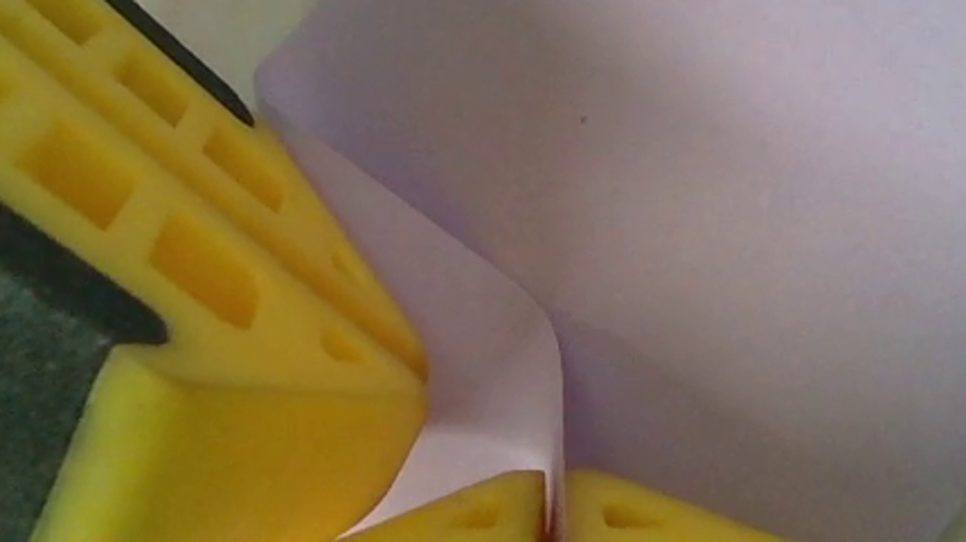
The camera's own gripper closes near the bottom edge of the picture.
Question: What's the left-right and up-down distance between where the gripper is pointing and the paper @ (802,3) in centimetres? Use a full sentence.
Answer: The end effector points straight at the paper @ (802,3) after shifting 2.4 centimetres right and 5.0 centimetres up.

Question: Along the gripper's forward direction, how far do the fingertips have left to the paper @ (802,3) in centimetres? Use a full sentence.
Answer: The approach-axis offset between the TCP and the paper @ (802,3) is 1.8 centimetres.

